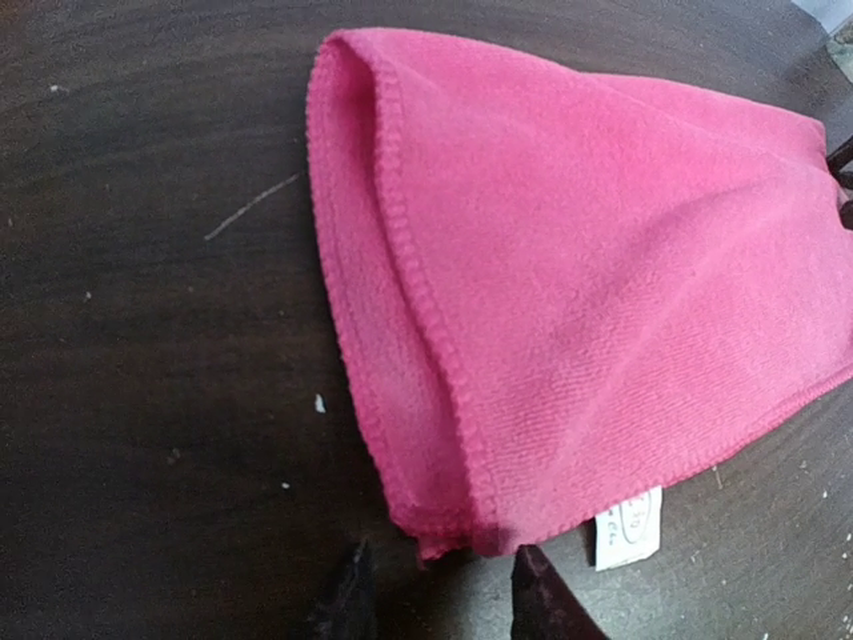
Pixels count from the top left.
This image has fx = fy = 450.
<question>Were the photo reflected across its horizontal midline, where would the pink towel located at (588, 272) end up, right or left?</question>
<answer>Right.</answer>
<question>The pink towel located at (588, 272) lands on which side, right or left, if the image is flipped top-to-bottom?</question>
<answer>Right.</answer>
